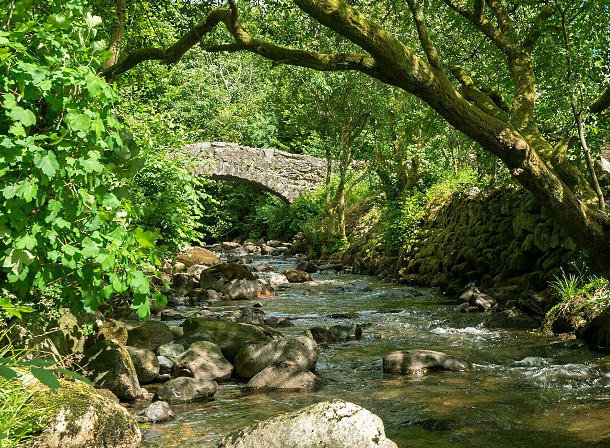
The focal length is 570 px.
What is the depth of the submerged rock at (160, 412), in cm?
475.0
